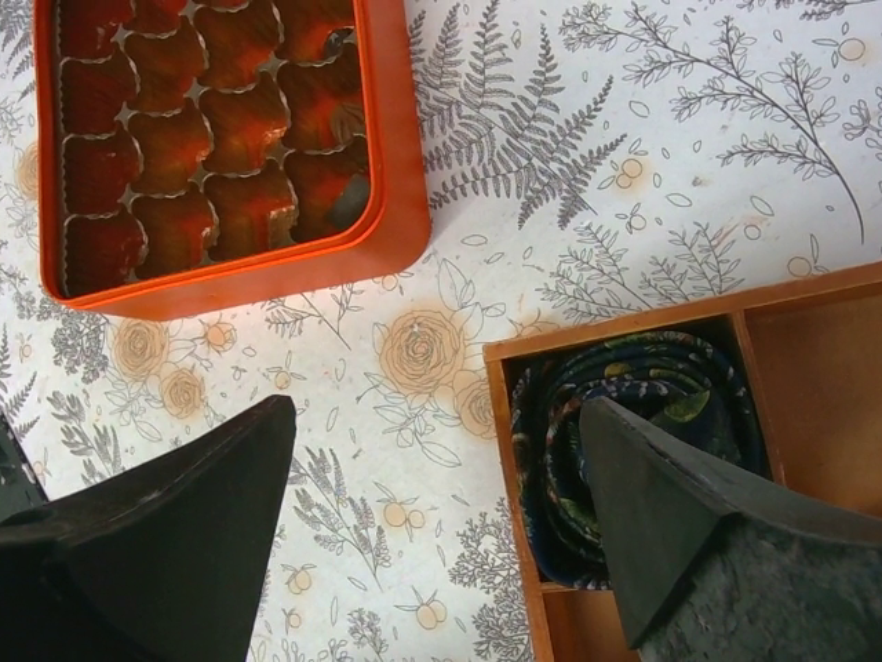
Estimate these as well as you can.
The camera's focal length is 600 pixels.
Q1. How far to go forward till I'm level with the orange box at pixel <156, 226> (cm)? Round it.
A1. 15 cm

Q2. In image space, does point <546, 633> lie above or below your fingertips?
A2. below

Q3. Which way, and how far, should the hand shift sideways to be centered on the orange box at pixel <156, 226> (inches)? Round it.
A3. left 6 in

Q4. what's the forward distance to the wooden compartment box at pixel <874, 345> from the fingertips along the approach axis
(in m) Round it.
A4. 0.06 m

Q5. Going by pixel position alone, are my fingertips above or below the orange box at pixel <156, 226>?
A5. below

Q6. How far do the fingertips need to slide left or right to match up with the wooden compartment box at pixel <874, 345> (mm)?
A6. right 164 mm

